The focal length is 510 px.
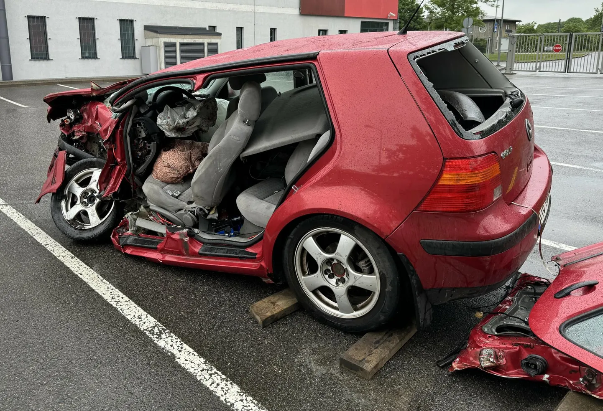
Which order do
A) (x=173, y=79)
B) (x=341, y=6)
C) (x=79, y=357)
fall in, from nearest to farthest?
(x=79, y=357), (x=173, y=79), (x=341, y=6)

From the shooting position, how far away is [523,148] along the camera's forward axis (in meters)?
2.94

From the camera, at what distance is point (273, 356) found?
9.41 feet

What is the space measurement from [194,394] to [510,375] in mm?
1525

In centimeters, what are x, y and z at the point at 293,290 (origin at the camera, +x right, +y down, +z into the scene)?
(-5, 52, 316)

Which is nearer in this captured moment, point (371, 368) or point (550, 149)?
point (371, 368)

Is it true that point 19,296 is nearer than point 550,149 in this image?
Yes

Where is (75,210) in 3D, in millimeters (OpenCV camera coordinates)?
(-1950, 45, 4438)

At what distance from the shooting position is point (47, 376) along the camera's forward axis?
107 inches

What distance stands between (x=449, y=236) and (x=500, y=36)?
29386mm

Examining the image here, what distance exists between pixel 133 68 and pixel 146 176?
23.9 meters

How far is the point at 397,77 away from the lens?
261 centimetres

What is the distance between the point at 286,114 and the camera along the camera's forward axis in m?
3.52

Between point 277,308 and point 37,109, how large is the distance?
13.0 meters

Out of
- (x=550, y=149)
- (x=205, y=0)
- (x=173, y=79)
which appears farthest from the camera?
(x=205, y=0)

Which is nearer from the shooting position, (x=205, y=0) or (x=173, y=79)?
(x=173, y=79)

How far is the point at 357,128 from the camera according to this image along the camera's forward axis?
8.82 feet

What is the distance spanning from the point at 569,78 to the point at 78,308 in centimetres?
2333

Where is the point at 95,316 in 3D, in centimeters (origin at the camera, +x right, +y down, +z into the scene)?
(-133, 72, 332)

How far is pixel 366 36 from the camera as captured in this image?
326 centimetres

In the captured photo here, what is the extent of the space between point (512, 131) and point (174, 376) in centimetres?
223

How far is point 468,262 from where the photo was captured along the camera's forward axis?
2543mm

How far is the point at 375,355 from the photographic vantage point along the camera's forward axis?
2.72 meters
